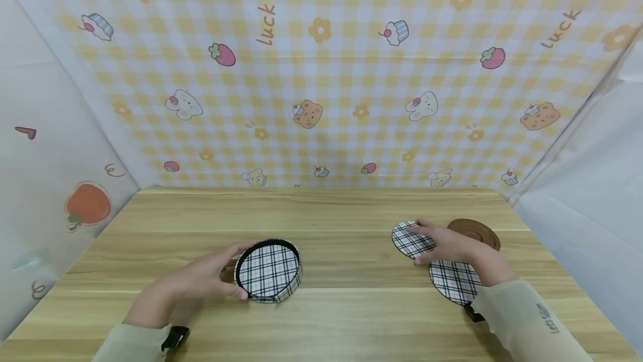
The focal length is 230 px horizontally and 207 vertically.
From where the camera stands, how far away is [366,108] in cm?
50.9

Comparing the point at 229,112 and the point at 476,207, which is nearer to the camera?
the point at 229,112

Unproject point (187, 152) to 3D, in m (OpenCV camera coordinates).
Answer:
(-0.338, -0.076, 0.576)

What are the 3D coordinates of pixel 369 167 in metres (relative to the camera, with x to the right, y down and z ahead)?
(0.117, -0.038, 0.613)

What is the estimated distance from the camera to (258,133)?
541 millimetres

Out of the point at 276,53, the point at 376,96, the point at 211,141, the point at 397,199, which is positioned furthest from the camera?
the point at 397,199

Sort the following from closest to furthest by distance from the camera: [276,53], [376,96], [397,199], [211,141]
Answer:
1. [276,53]
2. [376,96]
3. [211,141]
4. [397,199]

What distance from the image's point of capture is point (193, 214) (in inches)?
22.22

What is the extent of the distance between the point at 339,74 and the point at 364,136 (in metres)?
0.164

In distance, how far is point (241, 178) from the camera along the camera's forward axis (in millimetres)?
631

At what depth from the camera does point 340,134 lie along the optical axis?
21.54 inches

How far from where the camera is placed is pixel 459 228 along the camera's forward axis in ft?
1.799

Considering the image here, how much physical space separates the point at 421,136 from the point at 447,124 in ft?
0.204

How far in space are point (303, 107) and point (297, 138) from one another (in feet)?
0.281

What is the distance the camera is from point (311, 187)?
0.657 m

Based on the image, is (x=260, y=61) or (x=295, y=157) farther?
(x=295, y=157)

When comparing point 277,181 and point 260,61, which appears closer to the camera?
point 260,61

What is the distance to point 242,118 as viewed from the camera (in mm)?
513

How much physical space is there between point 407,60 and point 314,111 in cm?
20.7

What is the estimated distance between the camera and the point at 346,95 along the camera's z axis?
484mm

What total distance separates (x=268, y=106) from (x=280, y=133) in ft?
0.236

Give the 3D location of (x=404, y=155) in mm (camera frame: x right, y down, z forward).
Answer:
(202, -73, 594)

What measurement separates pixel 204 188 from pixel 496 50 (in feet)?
2.467
